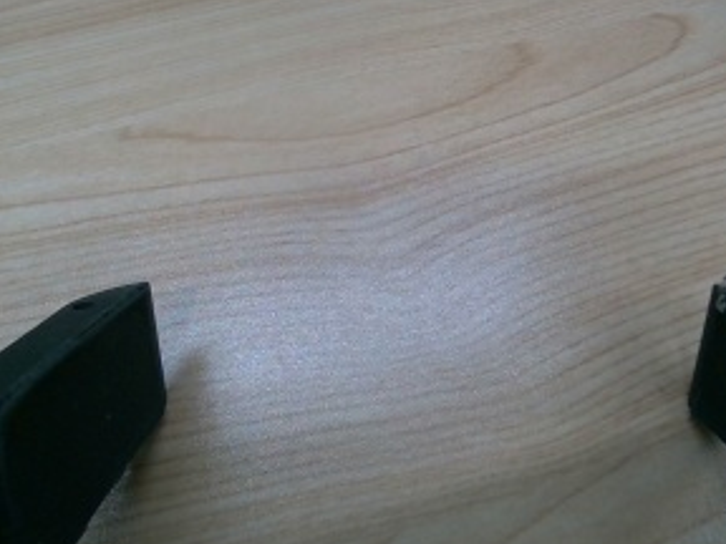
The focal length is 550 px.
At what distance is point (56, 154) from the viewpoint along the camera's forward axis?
12.1 centimetres

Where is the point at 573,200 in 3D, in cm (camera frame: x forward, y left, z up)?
(11.4, -4.4, 1.5)

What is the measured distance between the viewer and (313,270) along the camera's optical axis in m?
0.107

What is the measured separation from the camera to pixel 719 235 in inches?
4.31

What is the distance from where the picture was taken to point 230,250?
0.110 m

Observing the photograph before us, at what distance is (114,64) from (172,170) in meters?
0.037

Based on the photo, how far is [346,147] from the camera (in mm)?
121

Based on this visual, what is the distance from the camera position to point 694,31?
0.137 meters

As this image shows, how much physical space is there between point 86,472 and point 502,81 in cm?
11.5

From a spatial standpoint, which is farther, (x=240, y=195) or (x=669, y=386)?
(x=240, y=195)

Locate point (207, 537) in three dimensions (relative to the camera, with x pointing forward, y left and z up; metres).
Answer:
(0.085, 0.024, -0.042)

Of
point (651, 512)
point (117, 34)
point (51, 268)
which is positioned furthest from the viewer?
point (117, 34)

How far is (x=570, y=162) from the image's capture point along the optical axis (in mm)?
119

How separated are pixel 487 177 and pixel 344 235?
0.111ft

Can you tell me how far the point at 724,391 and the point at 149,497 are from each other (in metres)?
0.090

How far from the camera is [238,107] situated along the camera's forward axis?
0.127 metres

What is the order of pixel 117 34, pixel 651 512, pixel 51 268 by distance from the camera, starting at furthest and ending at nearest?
1. pixel 117 34
2. pixel 51 268
3. pixel 651 512

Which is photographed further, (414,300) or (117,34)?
(117,34)

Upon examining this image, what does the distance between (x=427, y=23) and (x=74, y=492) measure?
12.7cm

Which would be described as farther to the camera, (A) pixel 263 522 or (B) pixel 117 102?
(B) pixel 117 102

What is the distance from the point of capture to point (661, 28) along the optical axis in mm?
137

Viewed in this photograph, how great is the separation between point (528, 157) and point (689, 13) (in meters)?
0.068

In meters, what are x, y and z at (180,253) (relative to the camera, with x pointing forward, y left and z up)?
(0.109, 0.036, 0.004)
